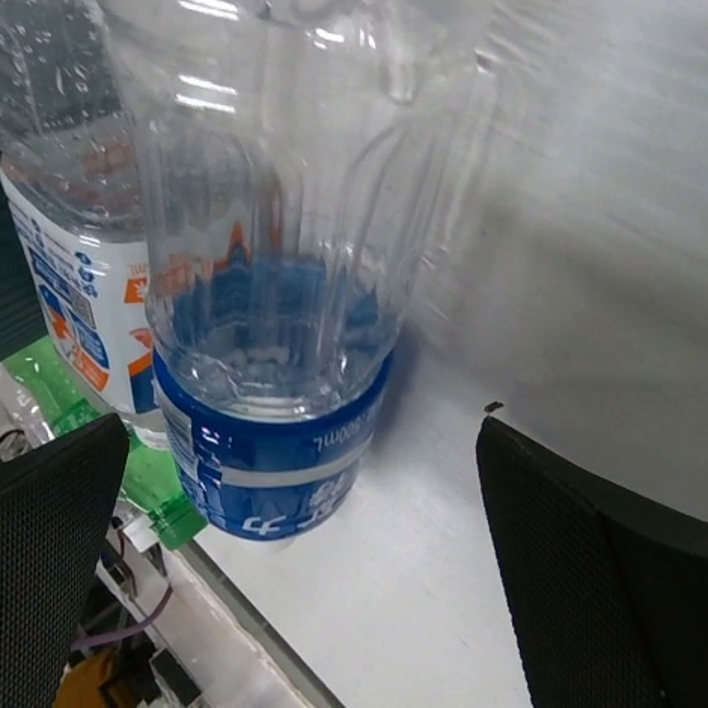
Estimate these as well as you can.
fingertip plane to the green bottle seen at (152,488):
7 centimeters
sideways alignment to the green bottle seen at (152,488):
left 9 centimeters
